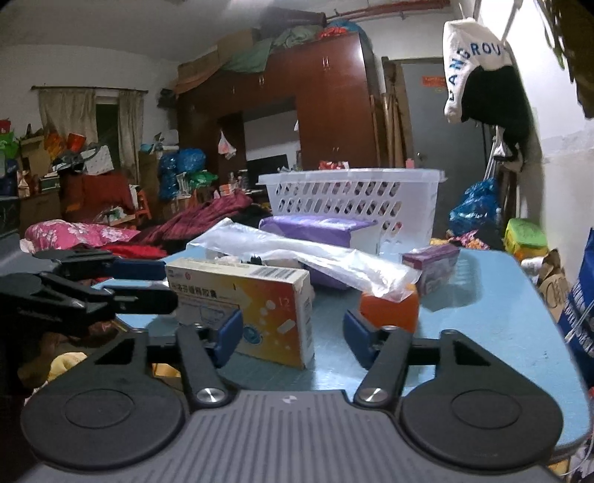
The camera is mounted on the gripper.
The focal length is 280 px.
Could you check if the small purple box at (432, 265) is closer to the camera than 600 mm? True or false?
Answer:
true
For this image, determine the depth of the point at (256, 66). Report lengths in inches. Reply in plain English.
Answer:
The camera sees the point at (256, 66) at a depth of 101.8 in.
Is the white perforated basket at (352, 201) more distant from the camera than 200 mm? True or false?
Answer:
true
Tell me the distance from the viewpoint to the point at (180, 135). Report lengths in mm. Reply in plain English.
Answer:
The point at (180, 135) lies at roughly 3432 mm from the camera.
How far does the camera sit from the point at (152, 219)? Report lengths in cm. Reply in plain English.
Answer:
The distance from the camera to the point at (152, 219) is 331.4 cm.
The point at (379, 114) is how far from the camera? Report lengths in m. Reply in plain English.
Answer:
In camera coordinates, the point at (379, 114) has a depth of 2.345 m.
